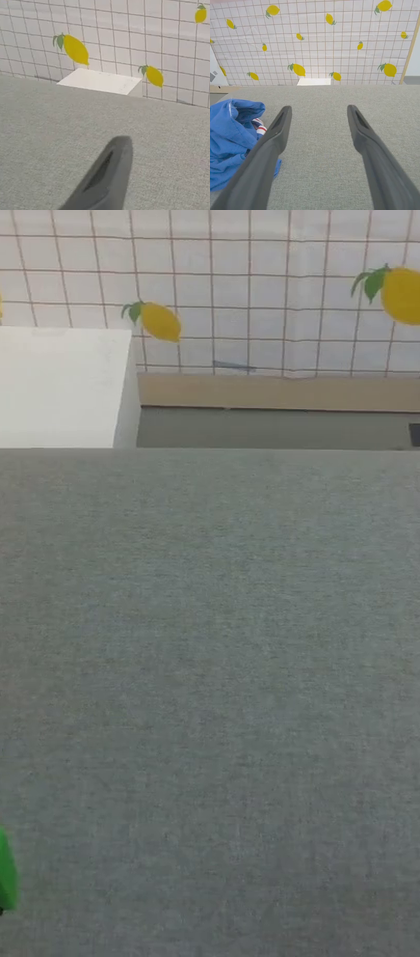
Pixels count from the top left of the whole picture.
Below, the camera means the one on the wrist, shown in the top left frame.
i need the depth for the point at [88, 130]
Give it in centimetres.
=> roughly 41.9 cm
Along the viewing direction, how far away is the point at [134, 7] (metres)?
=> roughly 0.952 m
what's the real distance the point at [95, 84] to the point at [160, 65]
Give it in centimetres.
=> roughly 20.1 cm
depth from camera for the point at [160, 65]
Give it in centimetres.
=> roughly 100.1 cm
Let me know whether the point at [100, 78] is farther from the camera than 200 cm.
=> no
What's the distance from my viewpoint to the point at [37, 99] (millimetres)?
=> roughly 505 mm
